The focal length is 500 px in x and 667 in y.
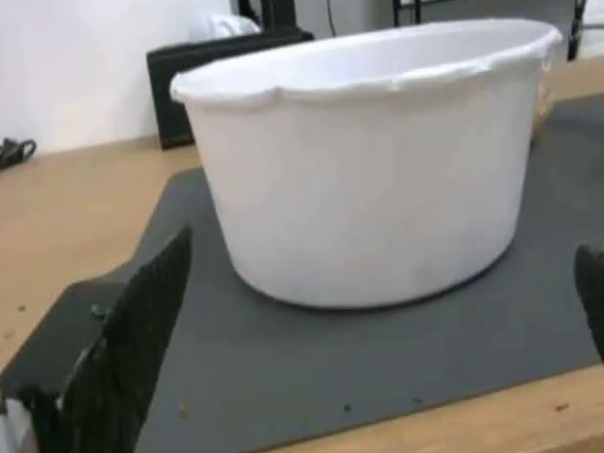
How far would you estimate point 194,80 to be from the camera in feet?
1.093

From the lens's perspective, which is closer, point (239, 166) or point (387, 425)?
point (387, 425)

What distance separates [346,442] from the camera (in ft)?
0.645

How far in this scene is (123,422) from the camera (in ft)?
0.317

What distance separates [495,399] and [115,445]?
158mm

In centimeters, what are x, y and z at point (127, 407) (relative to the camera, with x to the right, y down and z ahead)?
(-3.3, 2.6, 9.8)

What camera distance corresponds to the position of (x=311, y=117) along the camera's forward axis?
21.9 cm

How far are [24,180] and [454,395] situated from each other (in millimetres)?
621

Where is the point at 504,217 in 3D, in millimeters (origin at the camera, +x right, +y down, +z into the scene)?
(114, -4, 272)

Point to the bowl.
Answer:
(375, 157)

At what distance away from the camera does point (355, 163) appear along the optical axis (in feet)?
0.735

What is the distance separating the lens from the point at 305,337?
257mm

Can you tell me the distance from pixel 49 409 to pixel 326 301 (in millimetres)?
192

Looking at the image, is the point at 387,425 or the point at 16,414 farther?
the point at 387,425

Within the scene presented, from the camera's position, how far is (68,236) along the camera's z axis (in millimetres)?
452

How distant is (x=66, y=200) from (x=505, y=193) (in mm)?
458

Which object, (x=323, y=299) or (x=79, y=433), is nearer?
(x=79, y=433)

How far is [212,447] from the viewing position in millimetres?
206
